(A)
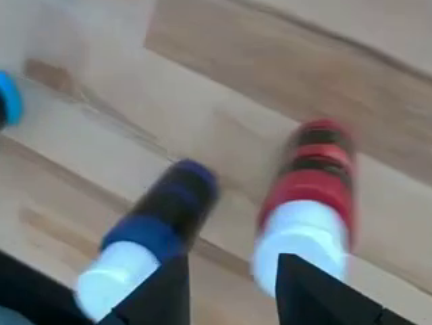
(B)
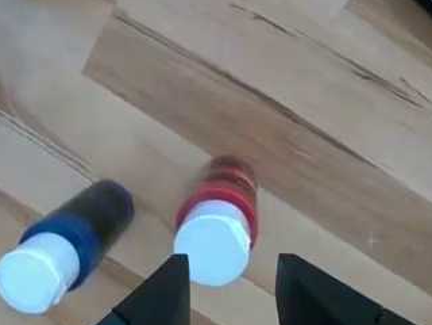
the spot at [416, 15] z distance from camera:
225 millimetres
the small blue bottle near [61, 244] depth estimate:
173 millimetres
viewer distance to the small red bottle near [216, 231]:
150 millimetres
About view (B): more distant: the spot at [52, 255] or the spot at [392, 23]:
the spot at [392, 23]
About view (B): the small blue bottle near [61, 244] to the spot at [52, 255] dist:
10 millimetres
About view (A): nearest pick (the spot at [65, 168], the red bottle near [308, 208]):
the red bottle near [308, 208]
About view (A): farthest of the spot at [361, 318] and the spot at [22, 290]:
the spot at [22, 290]
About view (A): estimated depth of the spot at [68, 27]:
229 millimetres
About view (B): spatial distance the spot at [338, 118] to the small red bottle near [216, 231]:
119 millimetres
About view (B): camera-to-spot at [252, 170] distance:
246 millimetres
